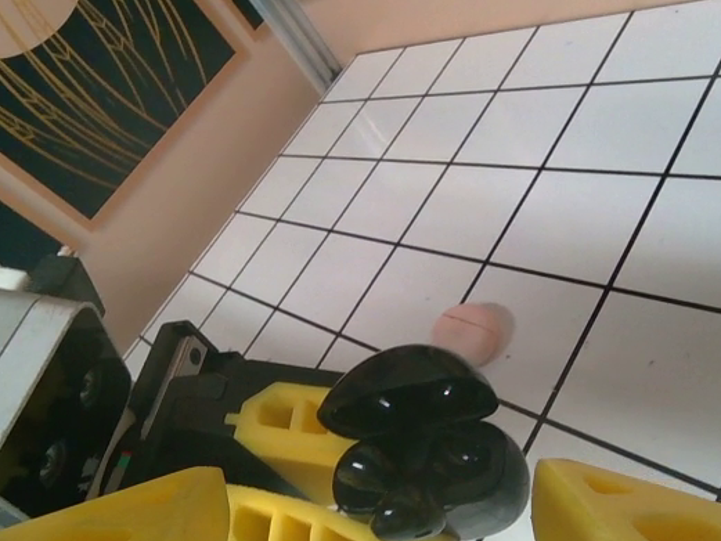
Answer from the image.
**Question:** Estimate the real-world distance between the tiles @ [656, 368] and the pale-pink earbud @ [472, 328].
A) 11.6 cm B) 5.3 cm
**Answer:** A

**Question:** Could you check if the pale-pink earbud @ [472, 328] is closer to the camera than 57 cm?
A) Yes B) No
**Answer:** A

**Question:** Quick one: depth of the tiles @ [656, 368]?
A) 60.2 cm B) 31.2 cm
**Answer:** B

